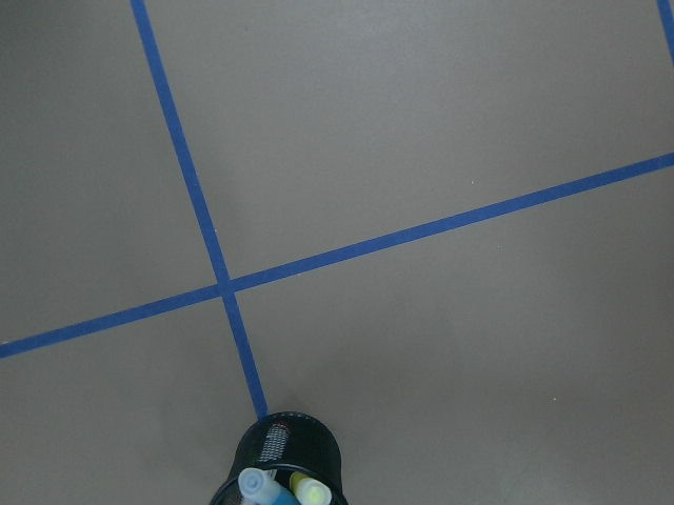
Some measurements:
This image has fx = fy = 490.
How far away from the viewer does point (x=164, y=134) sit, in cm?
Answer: 37 centimetres
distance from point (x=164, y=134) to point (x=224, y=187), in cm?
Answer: 6 centimetres
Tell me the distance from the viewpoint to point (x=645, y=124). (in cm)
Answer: 39 centimetres
